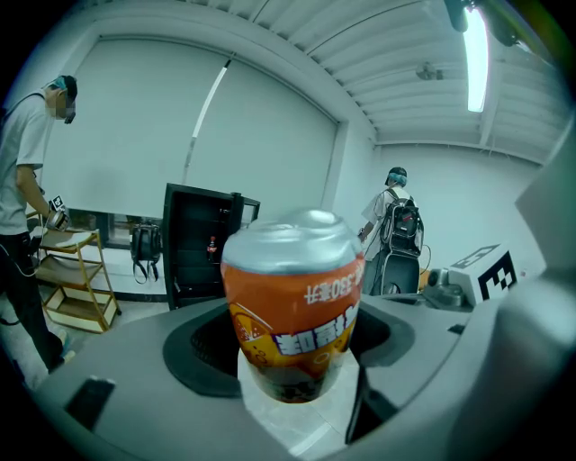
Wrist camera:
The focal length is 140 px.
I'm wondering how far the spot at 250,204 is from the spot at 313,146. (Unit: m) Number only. 1.36
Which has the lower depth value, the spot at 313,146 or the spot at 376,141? spot at 313,146
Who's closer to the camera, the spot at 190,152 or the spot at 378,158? spot at 190,152
